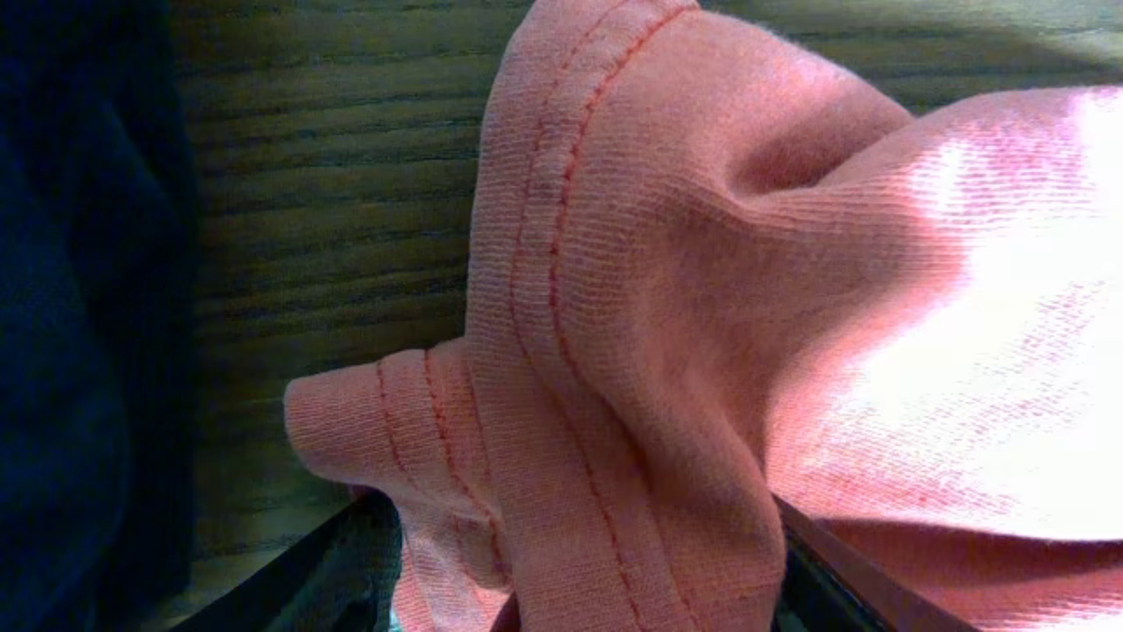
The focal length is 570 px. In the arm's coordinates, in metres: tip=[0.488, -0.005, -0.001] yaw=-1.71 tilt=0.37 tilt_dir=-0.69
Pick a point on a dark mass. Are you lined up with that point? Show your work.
Dark mass: pixel (71, 316)
Spot straight below the gripper: (559, 518)
Error right in the picture ~ -0.056 m
Error up in the picture ~ 0.038 m
Picture right, in the arm's axes = (cos(yaw), sin(yaw)) = (cos(-1.71), sin(-1.71)) = (-0.139, -0.990)
Picture up, in the arm's axes = (-sin(yaw), cos(yaw)) = (0.990, -0.139)
Move = error right * picture right + error up * picture up = -0.056 * (-0.139, -0.990) + 0.038 * (0.990, -0.139) = (0.045, 0.050) m
New position = tip + move = (0.488, -0.005) + (0.045, 0.050) = (0.533, 0.045) m
Distance to move = sqrt(0.045**2 + 0.050**2) = 0.067 m
Lined up (within 0.02 m)? 0.067 >= 0.02, so no
